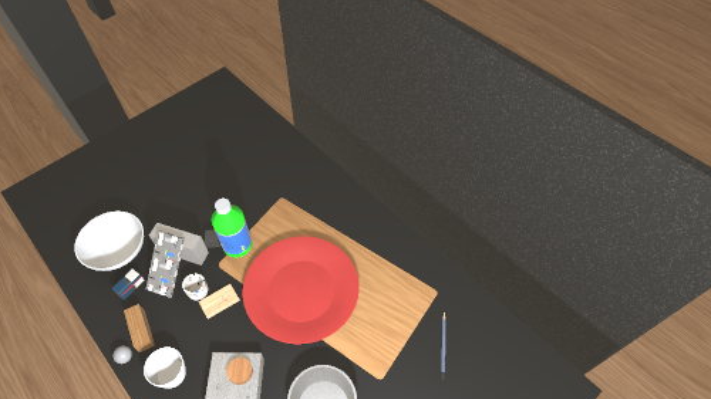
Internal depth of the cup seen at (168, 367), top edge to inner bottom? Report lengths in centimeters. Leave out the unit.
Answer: 4.9
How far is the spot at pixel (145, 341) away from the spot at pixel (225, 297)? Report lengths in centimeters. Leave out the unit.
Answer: 17.3
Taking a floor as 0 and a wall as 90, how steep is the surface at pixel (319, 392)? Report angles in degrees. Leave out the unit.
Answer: 0
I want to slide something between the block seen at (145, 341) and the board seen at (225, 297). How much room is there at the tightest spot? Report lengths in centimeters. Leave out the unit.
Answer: 10.7
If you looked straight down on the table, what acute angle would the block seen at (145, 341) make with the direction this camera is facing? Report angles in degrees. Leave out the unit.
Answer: 29
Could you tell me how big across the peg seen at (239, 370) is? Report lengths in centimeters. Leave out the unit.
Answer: 4.6
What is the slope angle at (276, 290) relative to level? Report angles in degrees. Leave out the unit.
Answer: 1
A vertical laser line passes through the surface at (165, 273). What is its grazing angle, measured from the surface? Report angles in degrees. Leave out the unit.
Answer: 50
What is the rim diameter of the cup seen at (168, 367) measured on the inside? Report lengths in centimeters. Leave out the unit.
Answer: 6.8
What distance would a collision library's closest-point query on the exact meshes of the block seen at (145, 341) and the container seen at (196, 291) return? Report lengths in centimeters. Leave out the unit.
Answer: 9.0
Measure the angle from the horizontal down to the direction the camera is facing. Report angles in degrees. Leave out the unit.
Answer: 56
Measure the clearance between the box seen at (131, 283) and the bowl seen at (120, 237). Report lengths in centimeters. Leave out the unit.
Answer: 1.8
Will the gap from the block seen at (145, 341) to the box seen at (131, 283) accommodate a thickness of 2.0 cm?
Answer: yes
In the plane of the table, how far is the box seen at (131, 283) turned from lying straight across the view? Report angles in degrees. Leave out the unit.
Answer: 55
